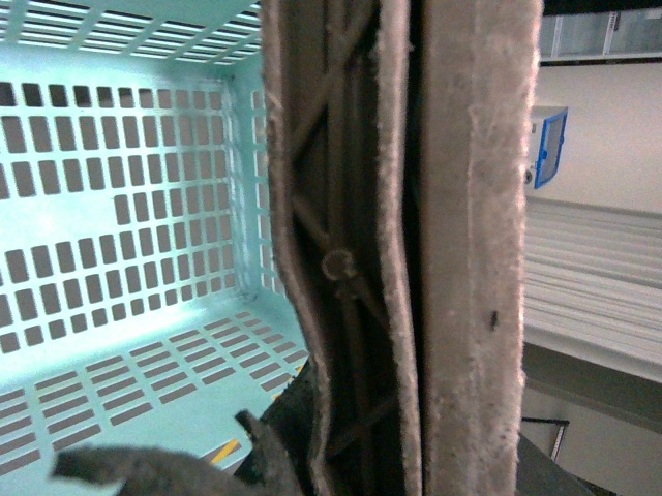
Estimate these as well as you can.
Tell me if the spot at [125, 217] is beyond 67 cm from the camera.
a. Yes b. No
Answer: b. No
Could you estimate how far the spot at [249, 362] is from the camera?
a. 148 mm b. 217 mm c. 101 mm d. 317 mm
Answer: d. 317 mm
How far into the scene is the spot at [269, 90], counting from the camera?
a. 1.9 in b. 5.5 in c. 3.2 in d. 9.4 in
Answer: c. 3.2 in
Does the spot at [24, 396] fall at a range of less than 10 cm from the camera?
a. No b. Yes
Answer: a. No
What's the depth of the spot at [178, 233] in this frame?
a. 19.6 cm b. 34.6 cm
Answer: b. 34.6 cm
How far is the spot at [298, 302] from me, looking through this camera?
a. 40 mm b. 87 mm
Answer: b. 87 mm
